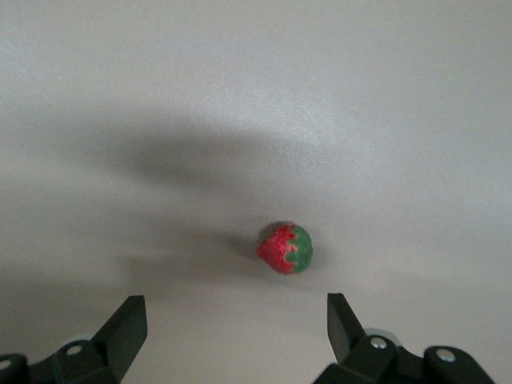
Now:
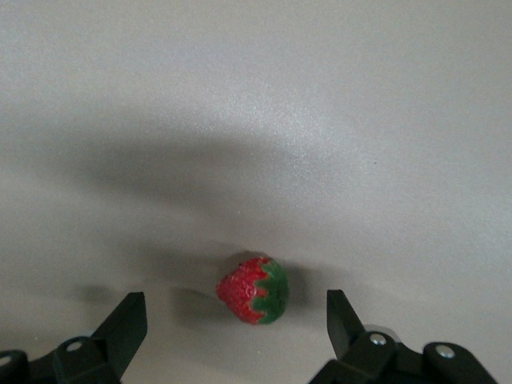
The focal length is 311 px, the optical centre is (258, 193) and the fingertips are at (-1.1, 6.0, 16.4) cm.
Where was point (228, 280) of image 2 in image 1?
[266, 242]
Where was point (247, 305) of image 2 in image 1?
[282, 258]
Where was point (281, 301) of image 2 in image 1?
[307, 256]
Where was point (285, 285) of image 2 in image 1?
[310, 245]
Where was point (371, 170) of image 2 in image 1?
[372, 152]
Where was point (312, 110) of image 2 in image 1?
[322, 108]
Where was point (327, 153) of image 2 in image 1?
[336, 141]
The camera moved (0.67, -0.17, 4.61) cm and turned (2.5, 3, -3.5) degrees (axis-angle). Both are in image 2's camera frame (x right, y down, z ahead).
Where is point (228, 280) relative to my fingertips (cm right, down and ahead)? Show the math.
In image 1: (266, 242)
Lens distortion: small
Without the rotation = (266, 242) rotated by (-2.5, -3, 3.5) degrees = (246, 256)
Disparity in y = 256 − 280 = -24 px
Pixels from centre = 256 − 193 = 63 px
Depth = (focal length × move down − pixels from centre × move ahead) ÷ disparity = (311 × (-0.17) − 63 × 4.61) ÷ (-24) = (-52.87 − 290.43) ÷ (-24) = -343.3 ÷ (-24) = 14.3 cm
Right of the camera = (x − centre x) × depth ÷ focal length = (228 − 258) × 14.3 ÷ 311 = -1.4 cm
Down from the camera = (y − centre y) × depth ÷ focal length = (280 − 193) × 14.3 ÷ 311 = 4.0 cm
Offset = (right, down, depth) − fingertips = (-1.4, 4.0, 14.3) − (-1.1, 6.0, 16.4) = (-0.3, -2.0, -2.1) cm
If I closed now, would that point be between the fingertips? no
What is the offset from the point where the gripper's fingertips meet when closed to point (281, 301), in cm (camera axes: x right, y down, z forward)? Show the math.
In image 1: (307, 256)
Lens distortion: small
Without the rotation = (307, 256) rotated by (-2.5, -3, 3.5) degrees = (286, 272)
Disparity in y = 272 − 301 = -29 px
Pixels from centre = 272 − 193 = 79 px
Depth = (focal length × move down − pixels from centre × move ahead) ÷ disparity = (311 × (-0.17) − 79 × 4.61) ÷ (-29) = (-52.87 − 364.19) ÷ (-29) = -417.06 ÷ (-29) = 14.4 cm
Right of the camera = (x − centre x) × depth ÷ focal length = (281 − 258) × 14.4 ÷ 311 = 1.1 cm
Down from the camera = (y − centre y) × depth ÷ focal length = (301 − 193) × 14.4 ÷ 311 = 5.0 cm
Offset = (right, down, depth) − fingertips = (1.1, 5.0, 14.4) − (-1.1, 6.0, 16.4) = (2.2, -1.0, -2.0) cm
If I closed now, would that point be between the fingertips? maybe
